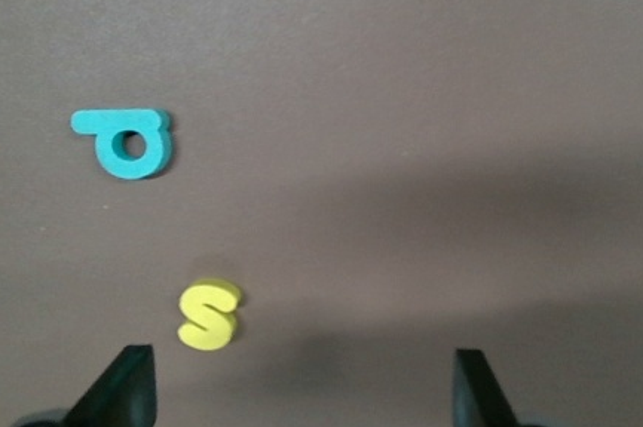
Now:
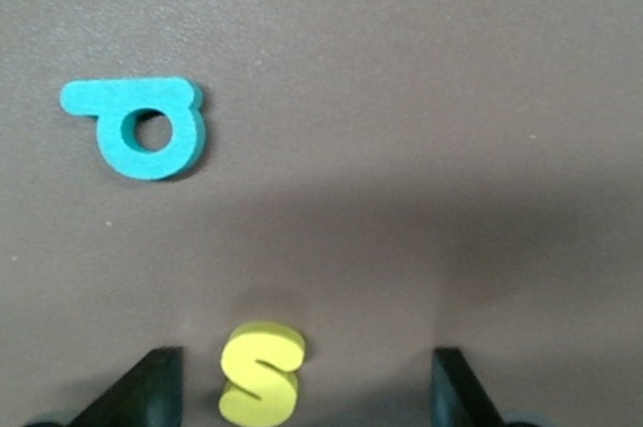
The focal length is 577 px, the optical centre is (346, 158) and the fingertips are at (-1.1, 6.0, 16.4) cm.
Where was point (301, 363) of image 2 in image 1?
[236, 307]
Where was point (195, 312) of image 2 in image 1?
[164, 270]
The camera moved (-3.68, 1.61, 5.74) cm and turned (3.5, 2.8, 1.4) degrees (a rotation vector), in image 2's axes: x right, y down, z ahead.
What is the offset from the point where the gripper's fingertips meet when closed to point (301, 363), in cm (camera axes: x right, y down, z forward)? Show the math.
In image 1: (236, 307)
Lens distortion: small
Without the rotation = (236, 307) rotated by (-3.5, -2.8, -1.4) degrees = (208, 350)
Shift in x = 208 - 301 = -93 px
Pixels from centre = 208 - 346 = -138 px
Depth = (focal length * move right - pixels from centre * move ahead) / shift = (577 * (-3.68) - (-138) * 5.74) / (-93) = (-2123.36 - (-792.12)) / (-93) = -1331.24 / (-93) = 14.3 cm
Right of the camera = (x - centre x) * depth / focal length = (301 - 346) * 14.3 / 577 = -1.1 cm
Down from the camera = (y - centre y) * depth / focal length = (363 - 158) * 14.3 / 577 = 5.1 cm
From the fingertips = (right, down, depth) - fingertips = (-1.1, 5.1, 14.3) - (-1.1, 6.0, 16.4) = (0.0, -0.9, -2.1) cm
Between the fingers? maybe
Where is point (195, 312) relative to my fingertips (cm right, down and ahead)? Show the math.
In image 1: (164, 270)
Lens distortion: small
Without the rotation = (164, 270) rotated by (-3.5, -2.8, -1.4) degrees = (133, 314)
Shift in x = 133 - 195 = -62 px
Pixels from centre = 133 - 346 = -213 px
Depth = (focal length * move right - pixels from centre * move ahead) / shift = (577 * (-3.68) - (-213) * 5.74) / (-62) = (-2123.36 - (-1222.62)) / (-62) = -900.74 / (-62) = 14.5 cm
Right of the camera = (x - centre x) * depth / focal length = (195 - 346) * 14.5 / 577 = -3.8 cm
Down from the camera = (y - centre y) * depth / focal length = (312 - 158) * 14.5 / 577 = 3.9 cm
From the fingertips = (right, down, depth) - fingertips = (-3.8, 3.9, 14.5) - (-1.1, 6.0, 16.4) = (-2.7, -2.1, -1.9) cm
Between the fingers? no
